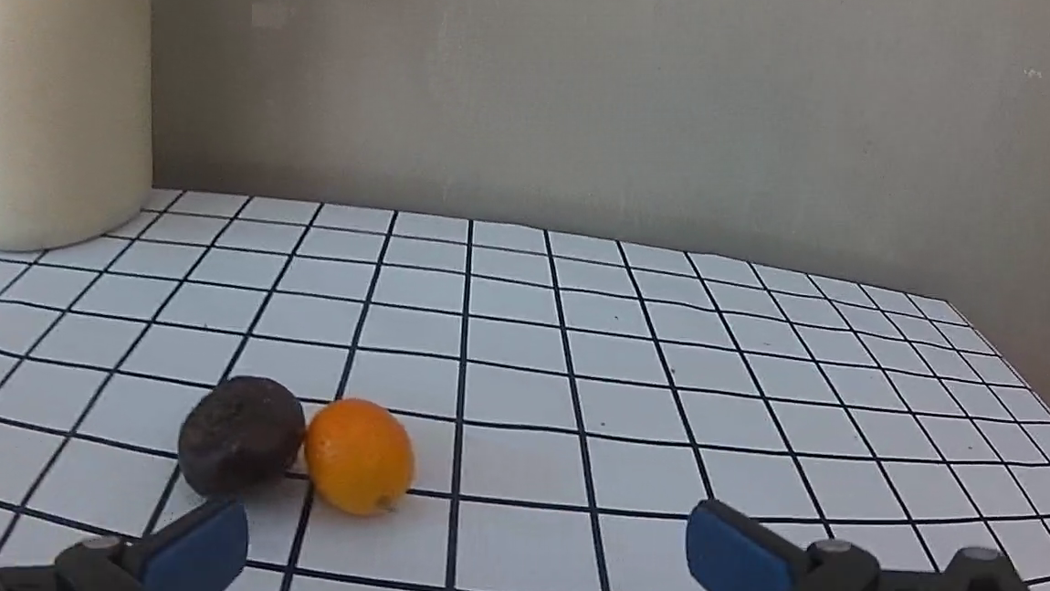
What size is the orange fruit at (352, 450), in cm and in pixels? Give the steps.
Physical size ≈ 3.6 cm
Edges: (316, 414), (399, 497)
Apparent size = √((399 - 316)² + (497 - 414)²) = 117 px
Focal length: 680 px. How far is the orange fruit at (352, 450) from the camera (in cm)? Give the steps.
Distance = focal length × physical size / apparent size = 680 × 3.6 / 117 = 20.9 cm
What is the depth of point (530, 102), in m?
0.42
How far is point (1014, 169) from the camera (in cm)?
41.1
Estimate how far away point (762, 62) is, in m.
0.40
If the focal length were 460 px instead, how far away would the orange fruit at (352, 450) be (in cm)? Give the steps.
Distance = focal length × physical size / apparent size = 460 × 3.6 / 117 = 14.2 cm
